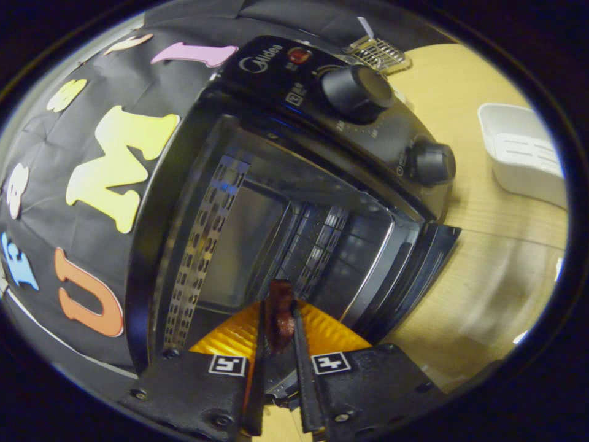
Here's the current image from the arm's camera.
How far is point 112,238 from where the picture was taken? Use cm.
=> 32.5
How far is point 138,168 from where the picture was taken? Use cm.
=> 34.6
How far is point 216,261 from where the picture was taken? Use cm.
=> 41.6
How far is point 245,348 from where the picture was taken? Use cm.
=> 7.8
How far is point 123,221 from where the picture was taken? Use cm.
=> 34.0
